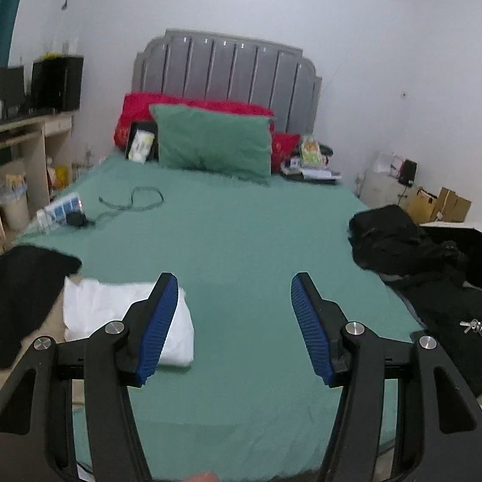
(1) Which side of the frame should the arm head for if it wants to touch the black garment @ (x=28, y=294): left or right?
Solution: left
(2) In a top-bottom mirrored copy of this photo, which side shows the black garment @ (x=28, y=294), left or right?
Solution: left
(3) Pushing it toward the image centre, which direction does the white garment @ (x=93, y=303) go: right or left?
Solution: right
